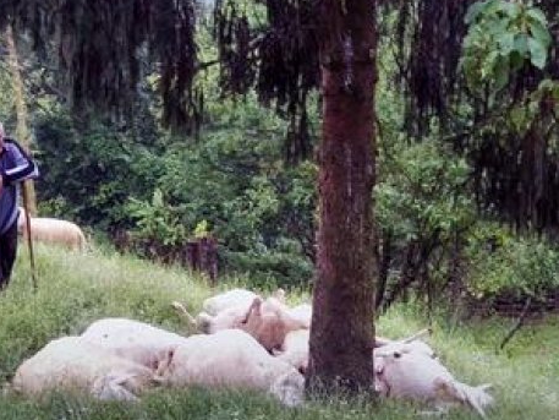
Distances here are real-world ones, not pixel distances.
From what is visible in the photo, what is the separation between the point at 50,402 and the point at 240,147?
13316mm

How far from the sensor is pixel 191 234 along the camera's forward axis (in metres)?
20.9

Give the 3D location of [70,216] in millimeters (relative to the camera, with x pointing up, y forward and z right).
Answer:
(-139, 24539, -4783)

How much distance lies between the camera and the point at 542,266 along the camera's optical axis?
18.4 metres

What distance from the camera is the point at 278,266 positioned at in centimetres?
2101

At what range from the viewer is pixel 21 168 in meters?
10.3

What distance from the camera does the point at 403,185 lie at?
17.5 metres

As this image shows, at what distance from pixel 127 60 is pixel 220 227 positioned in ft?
45.1

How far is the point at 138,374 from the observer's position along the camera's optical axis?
749cm

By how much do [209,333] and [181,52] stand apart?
2819 millimetres

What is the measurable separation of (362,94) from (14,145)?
4.50m

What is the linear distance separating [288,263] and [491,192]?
12.5 metres

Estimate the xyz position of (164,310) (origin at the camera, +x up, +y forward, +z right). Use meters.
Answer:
(-1.00, 10.73, -1.15)

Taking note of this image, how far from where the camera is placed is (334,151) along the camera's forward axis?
23.9 ft

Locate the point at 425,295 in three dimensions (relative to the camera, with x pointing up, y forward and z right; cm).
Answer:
(-164, 2081, 279)

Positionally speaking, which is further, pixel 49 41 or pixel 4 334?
pixel 4 334

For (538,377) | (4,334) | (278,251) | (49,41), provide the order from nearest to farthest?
(49,41)
(4,334)
(538,377)
(278,251)

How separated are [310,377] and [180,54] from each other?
246 cm

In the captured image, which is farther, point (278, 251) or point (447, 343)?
point (278, 251)

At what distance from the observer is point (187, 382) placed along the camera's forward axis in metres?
7.40

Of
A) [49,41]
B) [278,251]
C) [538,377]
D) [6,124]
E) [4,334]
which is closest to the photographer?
[49,41]

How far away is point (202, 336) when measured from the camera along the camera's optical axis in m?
8.41

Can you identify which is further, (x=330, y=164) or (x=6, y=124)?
(x=6, y=124)
